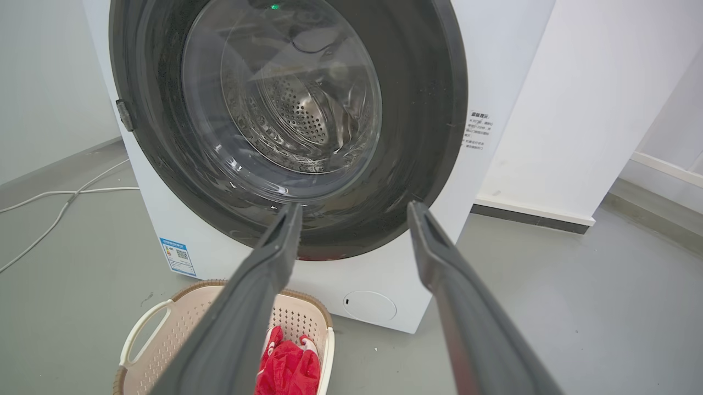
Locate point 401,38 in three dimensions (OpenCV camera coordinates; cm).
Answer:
(5.4, -16.2, 28.0)

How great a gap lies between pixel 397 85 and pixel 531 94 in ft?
2.44

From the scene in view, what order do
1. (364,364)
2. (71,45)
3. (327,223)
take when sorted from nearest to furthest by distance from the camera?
(327,223) → (364,364) → (71,45)

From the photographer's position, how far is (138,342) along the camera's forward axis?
0.55 meters

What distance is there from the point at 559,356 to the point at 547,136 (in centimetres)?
65.3

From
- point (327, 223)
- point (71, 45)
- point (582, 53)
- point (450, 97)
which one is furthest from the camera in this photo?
point (71, 45)

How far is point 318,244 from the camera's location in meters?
0.46

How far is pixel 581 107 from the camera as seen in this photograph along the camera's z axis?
2.653ft

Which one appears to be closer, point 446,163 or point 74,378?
point 446,163

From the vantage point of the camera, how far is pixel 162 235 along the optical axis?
605 millimetres

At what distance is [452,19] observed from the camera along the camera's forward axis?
25.0 centimetres

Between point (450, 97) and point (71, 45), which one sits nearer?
point (450, 97)

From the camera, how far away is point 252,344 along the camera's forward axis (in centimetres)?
6.8

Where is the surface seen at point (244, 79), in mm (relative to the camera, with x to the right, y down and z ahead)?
(-162, -177, 415)

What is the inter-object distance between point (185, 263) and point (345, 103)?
0.55 meters

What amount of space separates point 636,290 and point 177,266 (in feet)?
4.38

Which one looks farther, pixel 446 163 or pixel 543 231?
pixel 543 231

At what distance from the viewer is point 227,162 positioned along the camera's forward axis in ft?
1.51

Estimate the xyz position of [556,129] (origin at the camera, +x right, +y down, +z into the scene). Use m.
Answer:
(0.673, -0.211, 0.860)

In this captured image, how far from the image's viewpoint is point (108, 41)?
362mm

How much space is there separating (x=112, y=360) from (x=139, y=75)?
1.829 feet

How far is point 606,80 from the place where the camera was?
29.81 inches

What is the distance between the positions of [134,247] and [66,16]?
900mm
